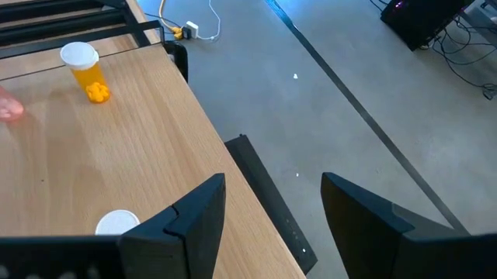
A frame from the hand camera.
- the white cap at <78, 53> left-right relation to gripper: Left
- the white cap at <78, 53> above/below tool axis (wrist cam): 5cm up
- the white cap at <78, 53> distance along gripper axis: 13cm
